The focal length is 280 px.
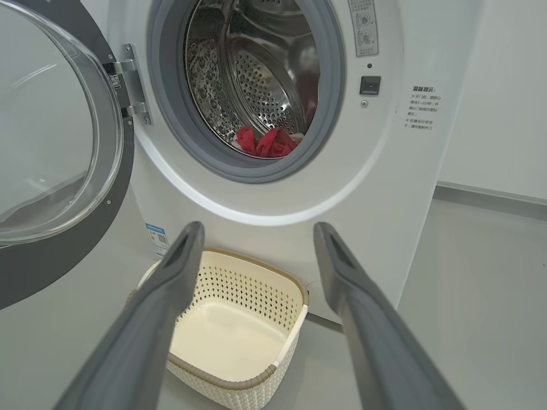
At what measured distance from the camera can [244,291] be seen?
22.65 inches

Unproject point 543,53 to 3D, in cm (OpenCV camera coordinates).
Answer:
(62.9, -35.4, 69.1)

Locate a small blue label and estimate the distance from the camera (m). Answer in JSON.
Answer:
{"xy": [158, 238], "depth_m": 0.660}

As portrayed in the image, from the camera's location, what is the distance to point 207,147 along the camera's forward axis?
524 millimetres

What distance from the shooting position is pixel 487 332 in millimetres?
556

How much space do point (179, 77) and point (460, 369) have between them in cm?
73.6

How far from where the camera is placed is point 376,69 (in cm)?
34.5

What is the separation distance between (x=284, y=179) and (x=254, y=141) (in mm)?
148

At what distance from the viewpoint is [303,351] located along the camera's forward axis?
530mm

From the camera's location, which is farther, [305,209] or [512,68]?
[512,68]

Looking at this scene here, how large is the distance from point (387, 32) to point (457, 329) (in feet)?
1.830

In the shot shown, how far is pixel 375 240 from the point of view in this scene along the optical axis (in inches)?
16.91

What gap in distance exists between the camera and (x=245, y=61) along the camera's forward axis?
0.777m

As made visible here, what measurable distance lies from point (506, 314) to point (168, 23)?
0.838m

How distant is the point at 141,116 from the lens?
514 mm

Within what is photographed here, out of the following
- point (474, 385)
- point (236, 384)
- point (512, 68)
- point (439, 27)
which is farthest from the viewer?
point (512, 68)

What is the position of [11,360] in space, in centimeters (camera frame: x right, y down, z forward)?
(-54.1, 31.9, 48.4)

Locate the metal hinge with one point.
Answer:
[131,86]

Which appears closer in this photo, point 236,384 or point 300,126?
point 236,384
